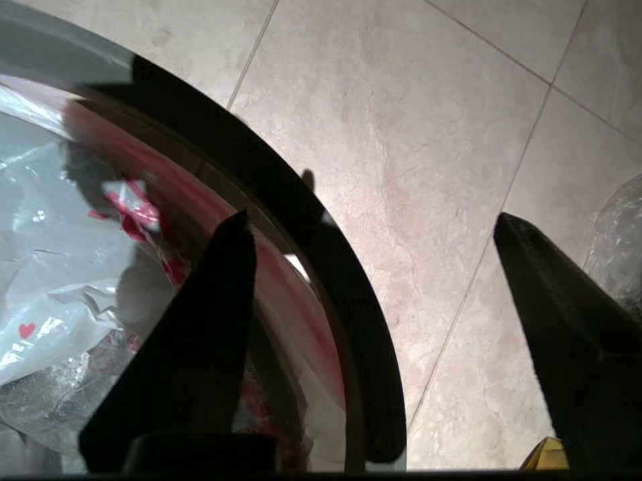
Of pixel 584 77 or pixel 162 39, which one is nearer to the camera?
pixel 162 39

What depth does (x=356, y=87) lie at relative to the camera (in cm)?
41.2

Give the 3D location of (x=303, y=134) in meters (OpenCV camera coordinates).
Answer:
(-0.016, -0.098, 0.403)

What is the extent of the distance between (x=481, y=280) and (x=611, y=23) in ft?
1.131

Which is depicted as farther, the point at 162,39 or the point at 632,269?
the point at 632,269

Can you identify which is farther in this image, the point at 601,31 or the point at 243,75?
the point at 601,31

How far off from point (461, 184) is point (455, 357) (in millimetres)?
190

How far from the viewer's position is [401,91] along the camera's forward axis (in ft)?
1.389

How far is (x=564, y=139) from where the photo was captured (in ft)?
1.562

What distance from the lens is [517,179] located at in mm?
464

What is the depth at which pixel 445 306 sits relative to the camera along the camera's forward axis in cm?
45.6

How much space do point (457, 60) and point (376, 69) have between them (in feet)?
0.302

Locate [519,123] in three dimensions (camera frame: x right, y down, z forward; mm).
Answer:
(218, -128, 460)

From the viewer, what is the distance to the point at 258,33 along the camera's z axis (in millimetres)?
386

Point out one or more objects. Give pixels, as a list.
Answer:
- full trash bag (15, 254)
- bin (344, 280)

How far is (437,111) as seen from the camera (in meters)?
0.434

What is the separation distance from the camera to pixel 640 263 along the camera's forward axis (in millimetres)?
485

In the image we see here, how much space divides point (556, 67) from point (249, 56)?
1.117ft
